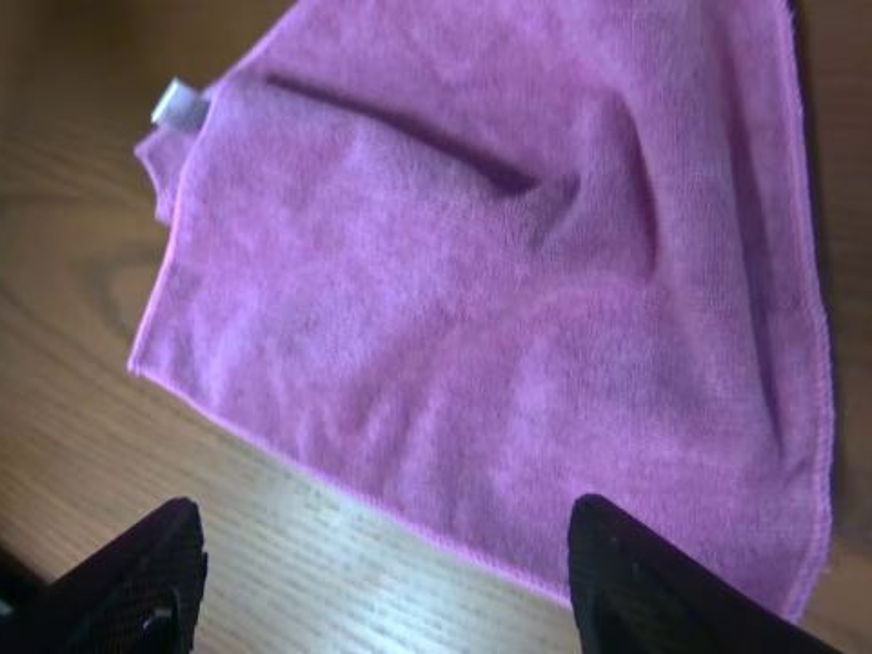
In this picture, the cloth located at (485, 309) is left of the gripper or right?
Confirmed: right.

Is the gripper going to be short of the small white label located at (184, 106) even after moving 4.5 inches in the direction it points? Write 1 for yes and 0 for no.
1

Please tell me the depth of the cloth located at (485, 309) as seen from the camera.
That's 8.5 inches.

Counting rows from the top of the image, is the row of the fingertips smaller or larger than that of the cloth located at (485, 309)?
The row number is larger for the fingertips.

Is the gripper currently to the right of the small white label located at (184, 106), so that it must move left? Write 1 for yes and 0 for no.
1

